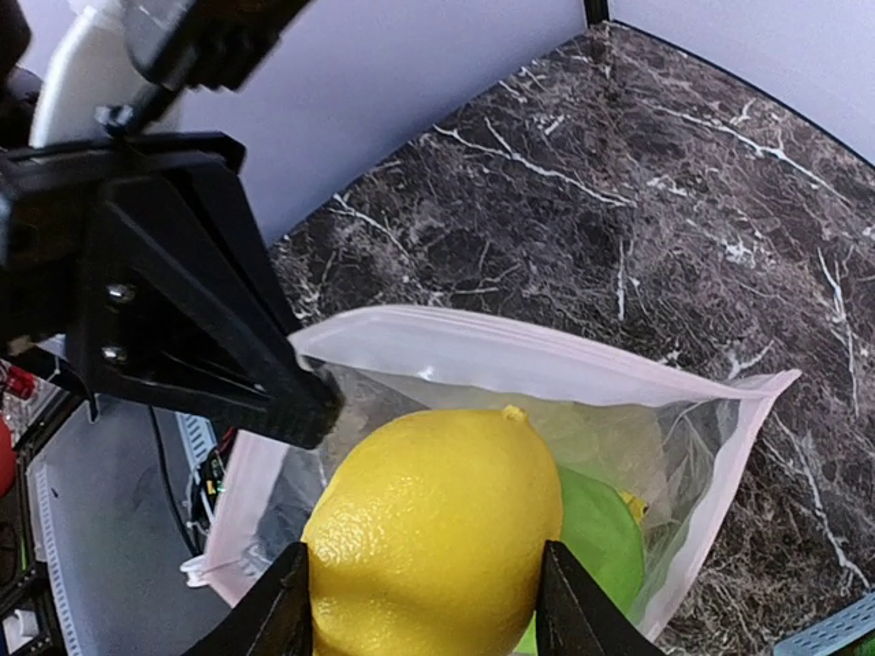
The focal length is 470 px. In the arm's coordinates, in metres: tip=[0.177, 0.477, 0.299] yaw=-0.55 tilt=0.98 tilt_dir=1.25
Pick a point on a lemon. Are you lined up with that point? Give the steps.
Lemon: at (431, 526)
Going straight down, the gripper lands at: (426, 566)
Gap right in the picture ≈ 0.006 m
Gap up in the picture ≈ 0.007 m
Picture right, in the arm's axes = (cos(yaw), sin(yaw)) = (cos(-0.55), sin(-0.55)) = (0.853, -0.523)
Picture up, in the arm's axes = (-sin(yaw), cos(yaw)) = (0.523, 0.853)
Move = gap right × picture right + gap up × picture up = 0.006 × (0.853, -0.523) + 0.007 × (0.523, 0.853) = (0.009, 0.003) m
Target = tip + move = (0.177, 0.477) + (0.009, 0.003) = (0.186, 0.480) m
Length of the move = √(0.009² + 0.003²) = 0.009 m
Lined up (within 0.02 m)? 0.009 < 0.02, so yes
